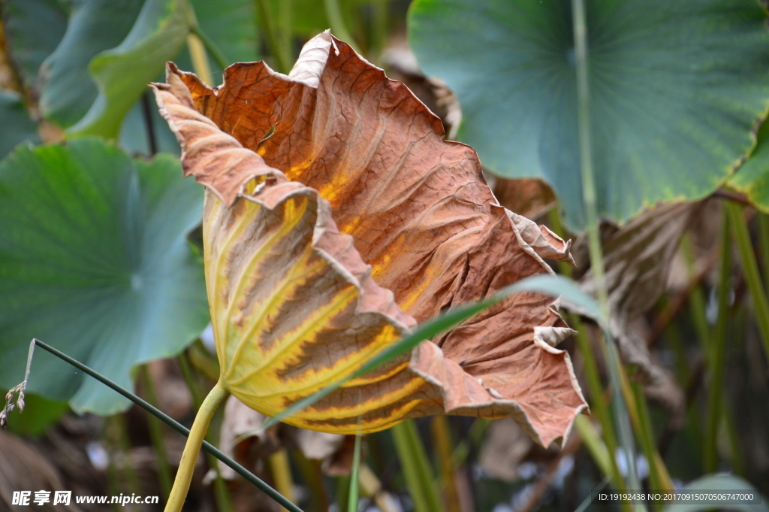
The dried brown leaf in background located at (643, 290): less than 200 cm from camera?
yes
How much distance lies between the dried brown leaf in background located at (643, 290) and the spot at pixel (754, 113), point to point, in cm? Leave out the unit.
18.9
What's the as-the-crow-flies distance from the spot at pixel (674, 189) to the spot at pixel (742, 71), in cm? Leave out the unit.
11.5
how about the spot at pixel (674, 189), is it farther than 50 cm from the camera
yes
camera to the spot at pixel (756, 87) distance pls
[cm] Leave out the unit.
75.3
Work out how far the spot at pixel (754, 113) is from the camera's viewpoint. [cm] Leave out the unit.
75.0
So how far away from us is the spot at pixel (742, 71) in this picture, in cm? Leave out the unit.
75.4
